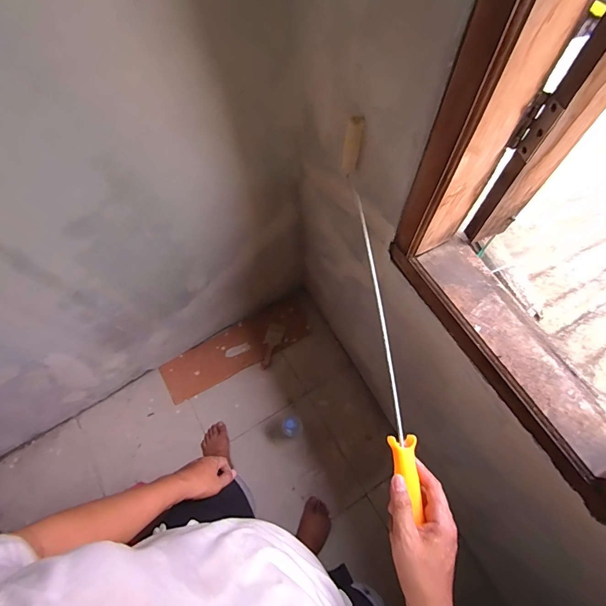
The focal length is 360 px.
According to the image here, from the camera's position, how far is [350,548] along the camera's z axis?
1.15 meters

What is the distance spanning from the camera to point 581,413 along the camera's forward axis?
49.5 centimetres

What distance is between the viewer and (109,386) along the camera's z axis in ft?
4.53

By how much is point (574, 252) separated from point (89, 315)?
1325 millimetres

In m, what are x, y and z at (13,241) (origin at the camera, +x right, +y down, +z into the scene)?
(-0.550, -0.116, 0.692)

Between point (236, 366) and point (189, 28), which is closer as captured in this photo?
point (189, 28)

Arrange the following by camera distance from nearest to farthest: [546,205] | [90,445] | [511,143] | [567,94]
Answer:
[567,94] < [511,143] < [546,205] < [90,445]

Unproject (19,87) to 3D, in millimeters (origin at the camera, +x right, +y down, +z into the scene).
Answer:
(-411, -313, 528)

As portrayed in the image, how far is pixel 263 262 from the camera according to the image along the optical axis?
1.24 meters

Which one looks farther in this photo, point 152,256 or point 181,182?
point 152,256

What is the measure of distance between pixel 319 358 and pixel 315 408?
189 mm

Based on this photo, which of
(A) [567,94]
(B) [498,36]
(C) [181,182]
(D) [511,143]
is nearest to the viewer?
(B) [498,36]

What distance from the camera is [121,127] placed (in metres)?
0.65

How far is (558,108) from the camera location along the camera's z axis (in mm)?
388

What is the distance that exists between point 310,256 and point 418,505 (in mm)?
986

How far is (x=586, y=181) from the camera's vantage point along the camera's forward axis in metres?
1.12

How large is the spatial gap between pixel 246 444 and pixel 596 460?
3.607 ft

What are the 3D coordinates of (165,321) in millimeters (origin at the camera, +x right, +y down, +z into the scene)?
(-465, 62, 1226)

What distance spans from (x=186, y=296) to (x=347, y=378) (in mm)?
655

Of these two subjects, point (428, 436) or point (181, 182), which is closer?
point (181, 182)

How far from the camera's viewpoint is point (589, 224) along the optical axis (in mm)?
1046

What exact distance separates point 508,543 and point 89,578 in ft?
3.27

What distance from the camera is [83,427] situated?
1391mm
